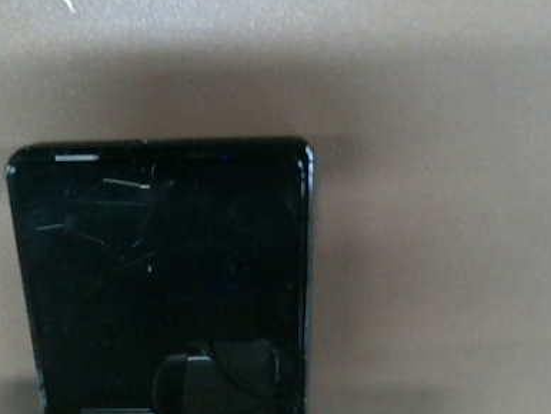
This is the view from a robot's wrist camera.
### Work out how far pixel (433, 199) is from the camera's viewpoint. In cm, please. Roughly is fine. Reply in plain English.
As far as I can tell, pixel (433, 199) is 14cm from the camera.

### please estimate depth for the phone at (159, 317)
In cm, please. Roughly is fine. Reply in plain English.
The phone at (159, 317) lies at roughly 13cm from the camera.

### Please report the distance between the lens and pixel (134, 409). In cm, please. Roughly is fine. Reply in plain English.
As far as I can tell, pixel (134, 409) is 13cm from the camera.

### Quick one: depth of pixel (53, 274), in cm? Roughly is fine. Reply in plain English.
Pixel (53, 274) lies at roughly 12cm from the camera.

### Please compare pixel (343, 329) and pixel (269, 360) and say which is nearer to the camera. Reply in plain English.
Of pixel (343, 329) and pixel (269, 360), nearest the camera position is pixel (269, 360).

